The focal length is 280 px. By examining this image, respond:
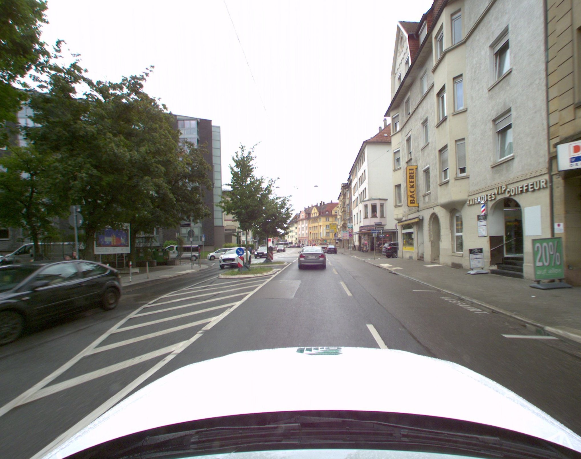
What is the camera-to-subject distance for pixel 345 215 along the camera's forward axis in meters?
71.5

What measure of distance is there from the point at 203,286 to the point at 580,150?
12.4 m

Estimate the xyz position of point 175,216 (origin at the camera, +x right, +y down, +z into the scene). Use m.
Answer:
(-10.15, -1.07, 25.56)

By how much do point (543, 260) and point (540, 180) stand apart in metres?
2.75

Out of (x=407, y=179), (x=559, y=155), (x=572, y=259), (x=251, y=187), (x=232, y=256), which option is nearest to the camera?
(x=559, y=155)

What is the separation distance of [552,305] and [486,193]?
7229mm

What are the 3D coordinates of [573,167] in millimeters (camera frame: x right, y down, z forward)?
(7144, -1551, 6443)

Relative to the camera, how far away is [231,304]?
739cm

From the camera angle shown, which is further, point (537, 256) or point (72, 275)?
point (537, 256)

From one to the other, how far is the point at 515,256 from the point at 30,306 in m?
15.7

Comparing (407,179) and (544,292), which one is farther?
(407,179)

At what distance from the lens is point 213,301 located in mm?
7841

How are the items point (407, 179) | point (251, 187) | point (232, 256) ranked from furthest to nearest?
point (232, 256) > point (407, 179) > point (251, 187)

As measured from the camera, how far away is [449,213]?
14913 mm

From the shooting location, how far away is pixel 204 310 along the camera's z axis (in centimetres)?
675

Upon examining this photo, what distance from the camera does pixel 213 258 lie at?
3607cm

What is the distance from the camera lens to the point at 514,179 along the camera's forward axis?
32.1 ft

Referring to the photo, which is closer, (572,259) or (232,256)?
(572,259)

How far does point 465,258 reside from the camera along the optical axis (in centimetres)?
1325

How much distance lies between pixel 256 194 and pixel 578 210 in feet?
41.4

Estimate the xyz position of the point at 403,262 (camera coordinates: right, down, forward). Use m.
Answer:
(8.18, 2.35, 19.33)

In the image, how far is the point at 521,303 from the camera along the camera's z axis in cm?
615

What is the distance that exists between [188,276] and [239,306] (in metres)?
11.2
